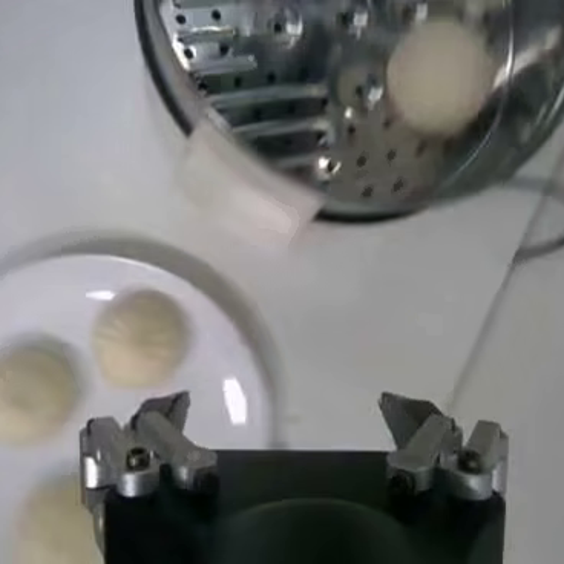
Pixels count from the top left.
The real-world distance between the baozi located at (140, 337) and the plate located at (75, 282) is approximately 6.9 centimeters.
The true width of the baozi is 7.8 centimeters.
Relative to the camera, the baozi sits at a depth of 41.3 centimeters.
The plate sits 41.0 centimeters from the camera.
